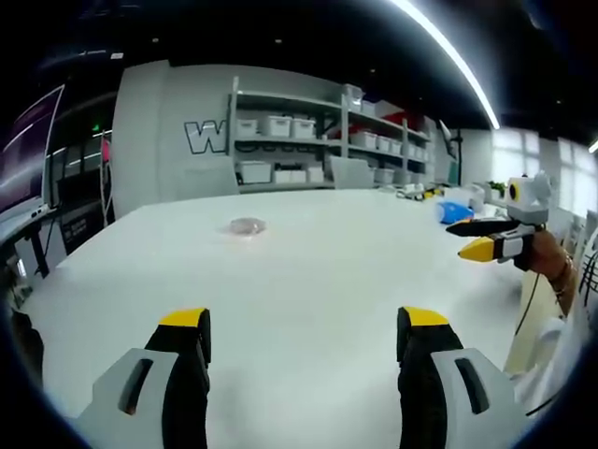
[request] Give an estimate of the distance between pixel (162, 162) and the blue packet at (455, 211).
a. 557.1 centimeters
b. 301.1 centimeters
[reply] b
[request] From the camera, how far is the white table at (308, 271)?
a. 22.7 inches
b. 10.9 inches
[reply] b
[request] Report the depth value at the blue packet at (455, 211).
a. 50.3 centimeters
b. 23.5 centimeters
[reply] a
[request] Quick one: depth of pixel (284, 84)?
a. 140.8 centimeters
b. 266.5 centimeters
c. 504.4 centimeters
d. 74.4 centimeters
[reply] b
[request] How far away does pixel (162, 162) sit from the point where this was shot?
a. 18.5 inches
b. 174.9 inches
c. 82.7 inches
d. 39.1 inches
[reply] c
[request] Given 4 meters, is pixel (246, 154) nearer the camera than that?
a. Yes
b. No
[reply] a
